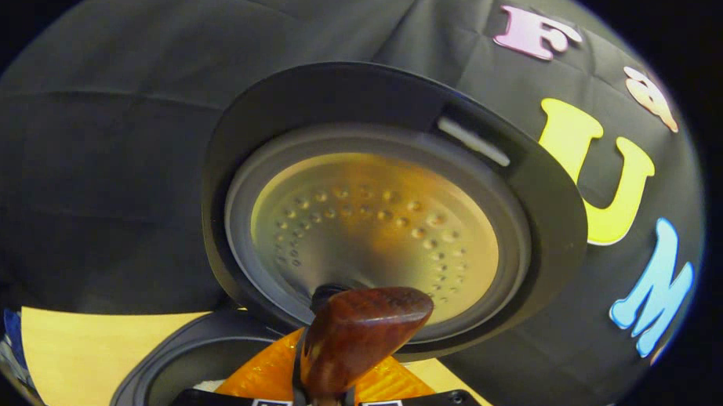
Measured in 3D, the distance from the spot at (372, 159) to the spot at (219, 77) is seventy-one centimetres.
In the comparison between the spot at (147, 203) and the spot at (218, 240), the closer to the camera is the spot at (218, 240).
The distance from the camera to the spot at (431, 243) comes out to thirteen centimetres.
The spot at (113, 253) is at a depth of fifty centimetres.
The image puts the spot at (120, 266) at a depth of fifty-three centimetres.
In the comparison between the spot at (219, 77) and the spot at (372, 159), the closer to the camera is the spot at (372, 159).
A straight line from the spot at (218, 240) to the spot at (147, 203) would be sixty-six centimetres long.
The straight-line distance between the spot at (120, 266) and the spot at (431, 243) is ninety-six centimetres.
